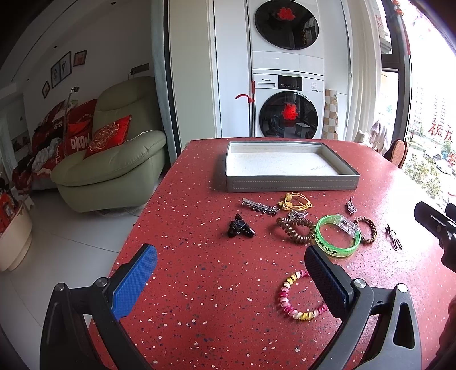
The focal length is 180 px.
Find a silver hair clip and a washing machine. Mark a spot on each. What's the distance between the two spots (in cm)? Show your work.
Silver hair clip: pixel (258, 207), depth ≈ 29.0 cm
Washing machine: pixel (288, 99), depth ≈ 118.1 cm
Offset in the image plane ≈ 87.2 cm
Depth offset = 118.1 - 29.0 = 89.1 cm
Total distance = √(offset in the image plane² + depth offset²) = √(87.2² + 89.1²) = 124.7 cm
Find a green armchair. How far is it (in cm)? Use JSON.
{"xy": [119, 176], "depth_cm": 91.5}
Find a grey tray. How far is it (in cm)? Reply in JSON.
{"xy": [262, 165], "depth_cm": 42.9}
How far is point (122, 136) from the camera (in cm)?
114.2
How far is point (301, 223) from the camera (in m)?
0.24
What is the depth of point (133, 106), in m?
1.24
